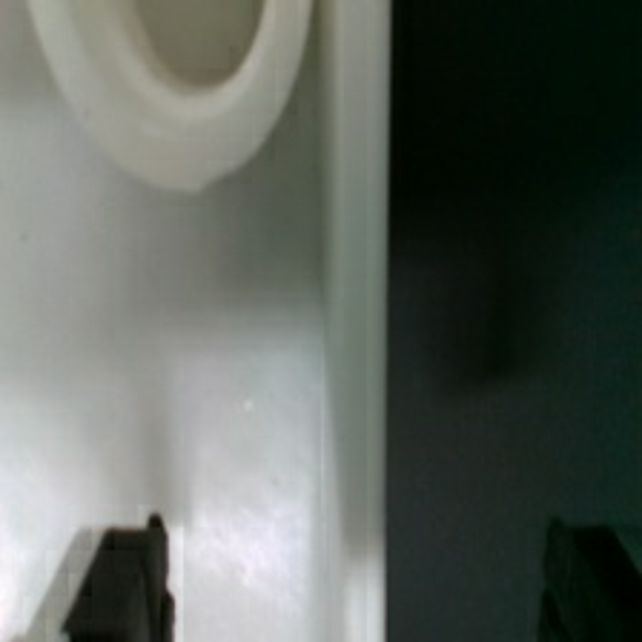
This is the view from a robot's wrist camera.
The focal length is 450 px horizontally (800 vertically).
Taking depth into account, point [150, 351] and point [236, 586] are 3.8 cm apart.
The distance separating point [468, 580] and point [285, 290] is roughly 6.5 cm.
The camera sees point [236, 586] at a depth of 10.9 cm.
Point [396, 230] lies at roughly 9.8 cm from the camera.
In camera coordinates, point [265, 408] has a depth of 10.2 cm.
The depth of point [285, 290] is 9.7 cm.
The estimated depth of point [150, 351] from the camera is 9.7 cm.
